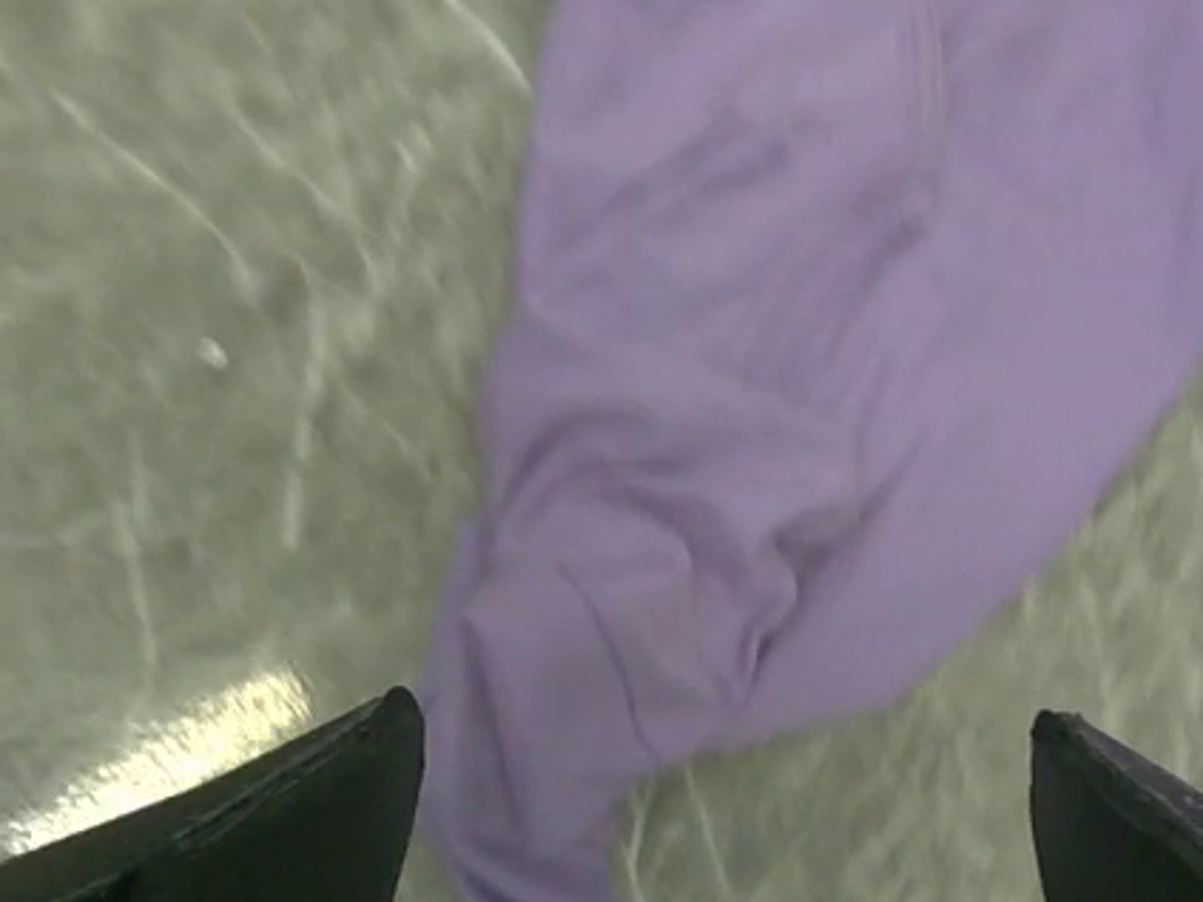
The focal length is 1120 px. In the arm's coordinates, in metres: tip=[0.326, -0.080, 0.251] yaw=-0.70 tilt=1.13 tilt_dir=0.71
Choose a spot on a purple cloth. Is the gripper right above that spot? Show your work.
Purple cloth: at (905, 194)
Where the gripper would land: (534, 794)
Offset right in the picture ≈ 0.140 m
Offset up in the picture ≈ 0.246 m
Picture right, in the arm's axes = (cos(yaw), sin(yaw)) = (cos(-0.70), sin(-0.70)) = (0.765, -0.644)
Picture up, in the arm's axes = (-sin(yaw), cos(yaw)) = (0.644, 0.765)
Move = offset right * picture right + offset up * picture up = 0.140 * (0.765, -0.644) + 0.246 * (0.644, 0.765) = (0.266, 0.098) m
Goal = tip + move = (0.326, -0.080) + (0.266, 0.098) = (0.592, 0.018) m
Length of the move = sqrt(0.266^2 + 0.098^2) = 0.283 m
Lined up (within 0.02 m)? 0.283 >= 0.02, so no
